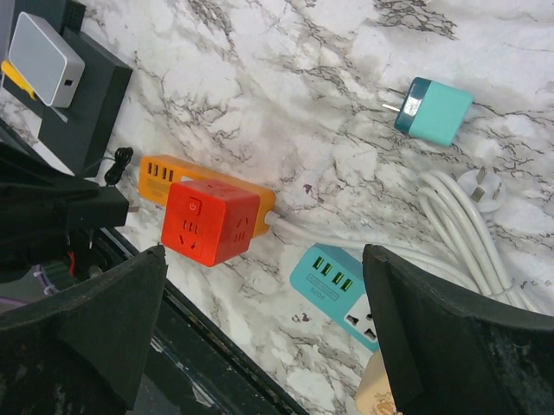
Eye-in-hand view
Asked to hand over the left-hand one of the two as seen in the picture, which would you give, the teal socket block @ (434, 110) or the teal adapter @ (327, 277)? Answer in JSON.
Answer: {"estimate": "the teal adapter"}
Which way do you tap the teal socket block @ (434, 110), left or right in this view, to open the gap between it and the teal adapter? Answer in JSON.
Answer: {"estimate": "right"}
